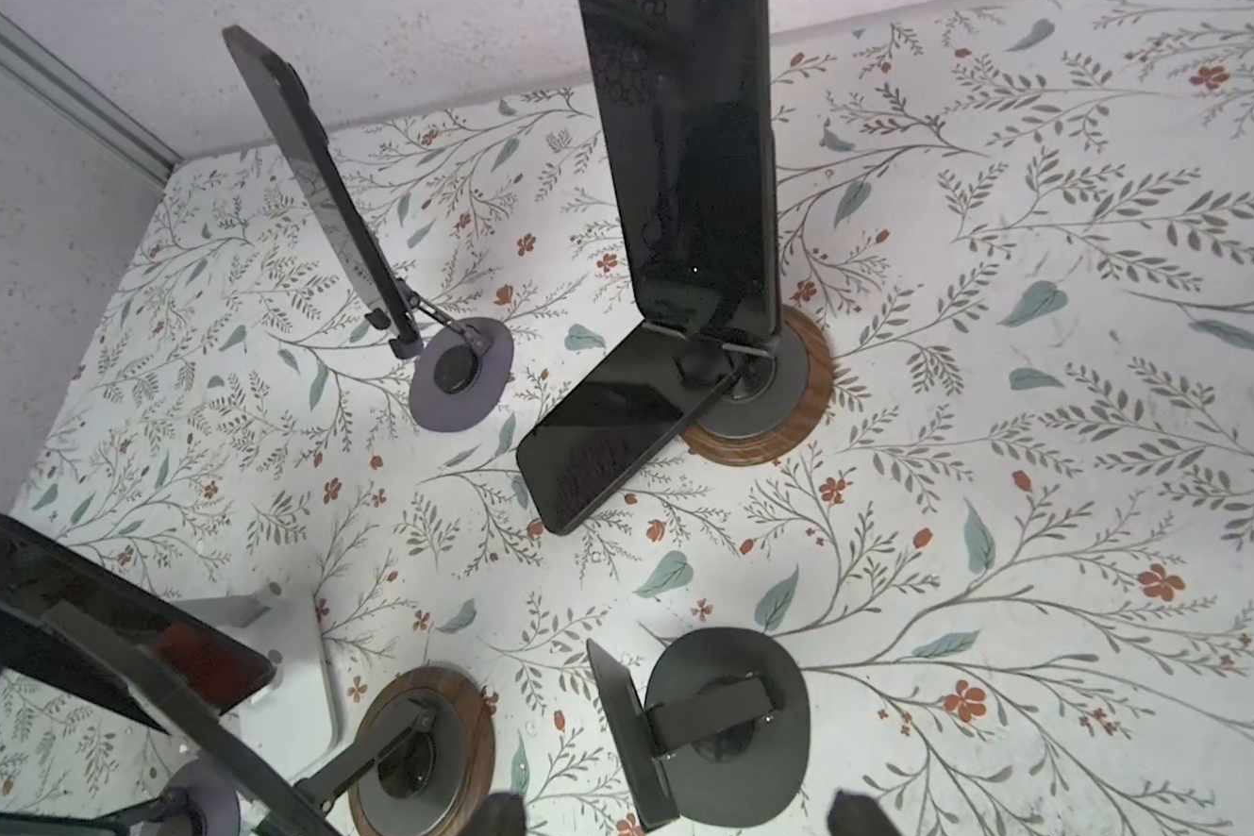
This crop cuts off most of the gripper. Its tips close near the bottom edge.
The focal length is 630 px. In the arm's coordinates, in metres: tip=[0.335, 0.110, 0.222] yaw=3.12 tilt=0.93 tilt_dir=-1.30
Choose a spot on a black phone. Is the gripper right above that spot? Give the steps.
Black phone: at (662, 376)
Where the gripper would land: (848, 781)
Gap right in the picture ≈ -0.078 m
Gap up in the picture ≈ 0.194 m
Picture right, in the arm's axes = (cos(yaw), sin(yaw)) = (cos(3.12), sin(3.12)) = (-1.000, 0.022)
Picture up, in the arm's axes = (-sin(yaw), cos(yaw)) = (-0.022, -1.000)
Move = gap right · picture right + gap up · picture up = -0.078 · (-1.000, 0.022) + 0.194 · (-0.022, -1.000) = (0.074, -0.196) m
Goal = tip + move = (0.335, 0.110) + (0.074, -0.196) = (0.409, -0.086) m
Distance to move = √(0.074² + (-0.196)²) = 0.210 m
Lined up (within 0.02 m)? 0.210 ≥ 0.02, so no
